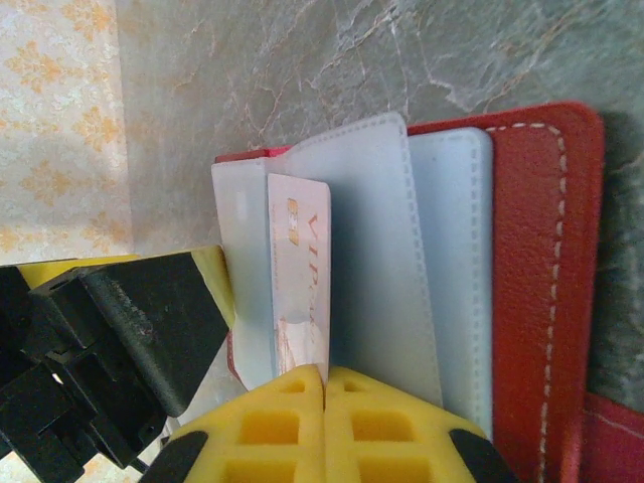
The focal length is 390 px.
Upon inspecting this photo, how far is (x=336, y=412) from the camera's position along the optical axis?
0.228 feet

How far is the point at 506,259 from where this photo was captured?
0.199 feet

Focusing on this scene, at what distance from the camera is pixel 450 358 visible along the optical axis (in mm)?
70

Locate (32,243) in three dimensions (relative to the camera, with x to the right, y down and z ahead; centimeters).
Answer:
(-38.6, 0.6, 51.3)

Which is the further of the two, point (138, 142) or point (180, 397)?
point (138, 142)

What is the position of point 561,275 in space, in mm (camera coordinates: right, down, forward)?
(33, 5, 55)

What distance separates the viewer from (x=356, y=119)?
3.86 inches

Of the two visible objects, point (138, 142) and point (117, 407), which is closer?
point (117, 407)

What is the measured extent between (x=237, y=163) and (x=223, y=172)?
0.050ft

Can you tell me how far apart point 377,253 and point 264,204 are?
2.25 inches

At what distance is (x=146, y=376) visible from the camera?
0.132 metres

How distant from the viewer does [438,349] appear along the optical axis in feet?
0.237

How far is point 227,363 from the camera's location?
0.196 meters

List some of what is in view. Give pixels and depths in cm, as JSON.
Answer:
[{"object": "pale credit card", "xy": [300, 272], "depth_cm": 9.6}, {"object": "red card holder", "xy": [523, 282], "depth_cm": 5.9}]

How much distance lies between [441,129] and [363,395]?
0.170 feet

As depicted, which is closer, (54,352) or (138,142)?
(54,352)

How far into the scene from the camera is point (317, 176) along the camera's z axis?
3.78 inches
